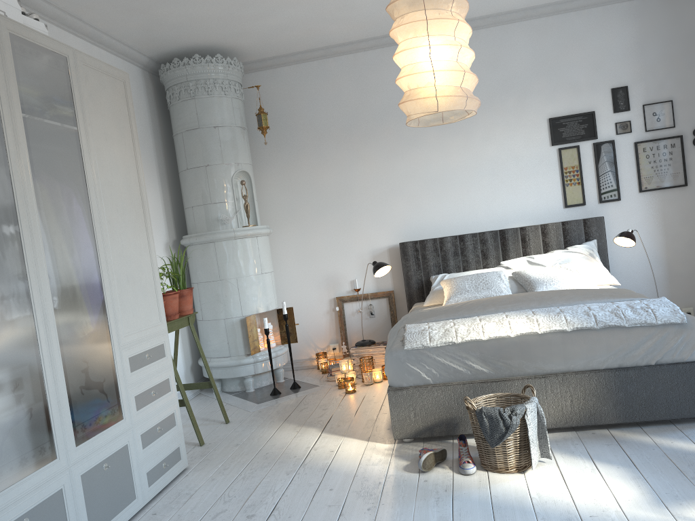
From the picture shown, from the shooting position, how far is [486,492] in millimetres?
2561

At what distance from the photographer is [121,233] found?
9.75ft

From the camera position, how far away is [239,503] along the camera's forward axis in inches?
110

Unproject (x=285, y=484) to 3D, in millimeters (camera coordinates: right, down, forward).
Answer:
(-303, 1036, 2933)

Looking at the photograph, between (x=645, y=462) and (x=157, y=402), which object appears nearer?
(x=645, y=462)

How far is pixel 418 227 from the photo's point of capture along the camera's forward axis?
17.4 feet

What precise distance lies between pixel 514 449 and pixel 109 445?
5.90 feet

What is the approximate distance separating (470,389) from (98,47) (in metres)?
3.51

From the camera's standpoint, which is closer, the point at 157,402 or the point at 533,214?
the point at 157,402

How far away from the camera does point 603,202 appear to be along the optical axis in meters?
5.02

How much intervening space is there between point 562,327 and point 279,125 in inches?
132

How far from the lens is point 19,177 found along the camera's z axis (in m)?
2.30

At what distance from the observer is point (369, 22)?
477 cm

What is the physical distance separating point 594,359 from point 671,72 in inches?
122

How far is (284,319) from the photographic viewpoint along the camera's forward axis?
4.82m

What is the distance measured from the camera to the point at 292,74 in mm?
5400

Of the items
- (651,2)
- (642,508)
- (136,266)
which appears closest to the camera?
(642,508)

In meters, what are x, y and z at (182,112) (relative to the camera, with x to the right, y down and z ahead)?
(-1.34, -1.29, 4.87)

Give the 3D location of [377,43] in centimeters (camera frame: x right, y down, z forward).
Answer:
(25, -196, 519)

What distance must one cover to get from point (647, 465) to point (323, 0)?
3500 millimetres

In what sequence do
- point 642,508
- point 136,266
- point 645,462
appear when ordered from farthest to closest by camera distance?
point 136,266 → point 645,462 → point 642,508

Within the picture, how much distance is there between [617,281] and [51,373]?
12.9 feet

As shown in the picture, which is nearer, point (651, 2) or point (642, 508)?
point (642, 508)
